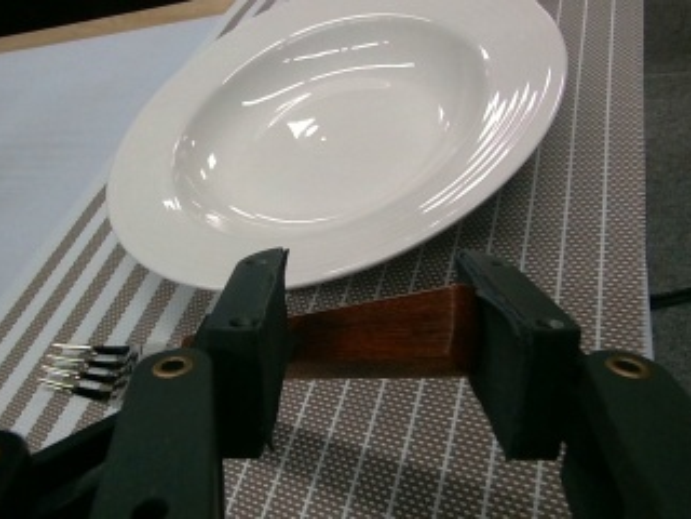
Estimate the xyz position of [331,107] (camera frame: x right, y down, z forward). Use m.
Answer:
(-0.008, -0.083, 0.256)

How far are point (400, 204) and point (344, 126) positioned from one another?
0.298 ft

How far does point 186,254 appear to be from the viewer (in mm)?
181

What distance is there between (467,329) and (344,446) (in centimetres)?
8.7

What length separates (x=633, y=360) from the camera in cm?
7.0

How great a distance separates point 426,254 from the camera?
190mm

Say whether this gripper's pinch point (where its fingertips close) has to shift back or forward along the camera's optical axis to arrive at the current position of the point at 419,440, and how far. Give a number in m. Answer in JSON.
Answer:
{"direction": "forward", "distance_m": 0.036}

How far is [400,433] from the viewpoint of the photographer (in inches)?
5.94

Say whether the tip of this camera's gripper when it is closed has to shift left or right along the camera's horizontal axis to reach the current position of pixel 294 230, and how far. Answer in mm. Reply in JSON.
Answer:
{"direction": "left", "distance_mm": 28}

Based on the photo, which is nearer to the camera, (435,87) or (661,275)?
(435,87)

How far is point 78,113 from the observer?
36.7 cm

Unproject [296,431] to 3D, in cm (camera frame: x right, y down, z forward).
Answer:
(-1.7, 5.9, 16.1)

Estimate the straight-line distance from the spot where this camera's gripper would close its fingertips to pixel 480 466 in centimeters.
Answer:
6.9

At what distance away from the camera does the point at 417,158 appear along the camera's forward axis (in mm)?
213

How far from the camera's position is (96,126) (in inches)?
13.53

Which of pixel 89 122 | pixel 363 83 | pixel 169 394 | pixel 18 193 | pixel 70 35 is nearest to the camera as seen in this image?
pixel 169 394

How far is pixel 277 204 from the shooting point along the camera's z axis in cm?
22.4

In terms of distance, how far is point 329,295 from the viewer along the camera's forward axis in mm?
192

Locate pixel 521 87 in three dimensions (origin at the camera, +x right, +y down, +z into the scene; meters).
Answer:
(0.069, -0.067, 0.185)

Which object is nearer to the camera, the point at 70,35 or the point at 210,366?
the point at 210,366

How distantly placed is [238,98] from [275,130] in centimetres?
3.3

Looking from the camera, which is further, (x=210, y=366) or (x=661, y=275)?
(x=661, y=275)

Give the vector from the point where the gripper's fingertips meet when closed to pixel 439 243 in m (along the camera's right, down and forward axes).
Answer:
(0.032, -0.013, 0.079)

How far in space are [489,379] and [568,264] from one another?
4.18 inches

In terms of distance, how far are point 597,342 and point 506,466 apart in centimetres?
5.0

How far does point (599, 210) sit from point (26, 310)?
275 mm

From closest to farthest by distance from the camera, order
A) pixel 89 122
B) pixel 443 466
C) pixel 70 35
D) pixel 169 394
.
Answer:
1. pixel 169 394
2. pixel 443 466
3. pixel 89 122
4. pixel 70 35
